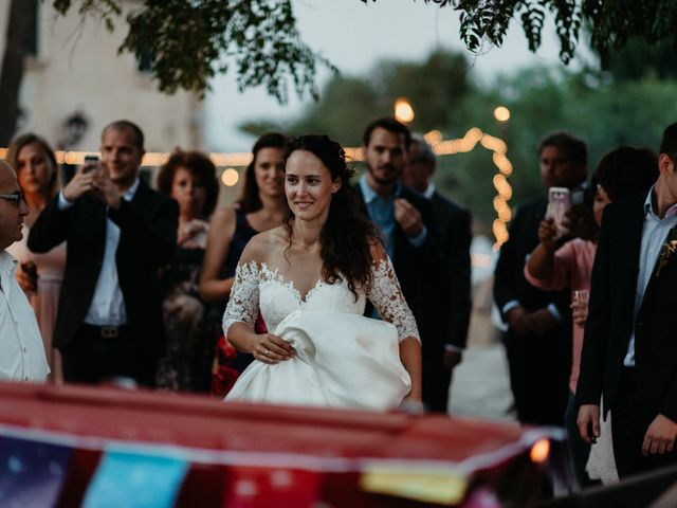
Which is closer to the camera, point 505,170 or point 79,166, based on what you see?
point 79,166

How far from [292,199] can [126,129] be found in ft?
9.22

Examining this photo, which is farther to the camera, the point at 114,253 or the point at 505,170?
the point at 505,170

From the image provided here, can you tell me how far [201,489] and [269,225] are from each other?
5.19 m

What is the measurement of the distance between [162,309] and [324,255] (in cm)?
310

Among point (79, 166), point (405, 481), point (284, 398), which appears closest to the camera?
point (405, 481)

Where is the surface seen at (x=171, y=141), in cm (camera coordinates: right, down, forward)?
(-506, -342, 3928)

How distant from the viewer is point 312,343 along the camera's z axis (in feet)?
18.5

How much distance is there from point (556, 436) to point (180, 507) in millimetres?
933

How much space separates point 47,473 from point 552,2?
13.5 feet

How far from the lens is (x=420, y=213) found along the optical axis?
8781mm

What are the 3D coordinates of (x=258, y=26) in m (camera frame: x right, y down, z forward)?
(-0.48, -1.37, 7.80)

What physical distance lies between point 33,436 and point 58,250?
18.8ft

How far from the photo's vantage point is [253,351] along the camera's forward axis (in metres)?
5.79

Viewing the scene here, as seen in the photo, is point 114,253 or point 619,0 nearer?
point 619,0

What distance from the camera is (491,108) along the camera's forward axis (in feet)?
261

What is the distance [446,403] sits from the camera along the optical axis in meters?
9.84

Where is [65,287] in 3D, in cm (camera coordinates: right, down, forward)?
(-172, 21, 812)

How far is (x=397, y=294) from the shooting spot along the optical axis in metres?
6.00

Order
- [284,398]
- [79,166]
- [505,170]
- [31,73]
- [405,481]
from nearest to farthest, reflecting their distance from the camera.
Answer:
[405,481]
[284,398]
[79,166]
[505,170]
[31,73]

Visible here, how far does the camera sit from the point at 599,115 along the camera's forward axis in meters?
63.2

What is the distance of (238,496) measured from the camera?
119 inches

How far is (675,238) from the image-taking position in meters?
5.57
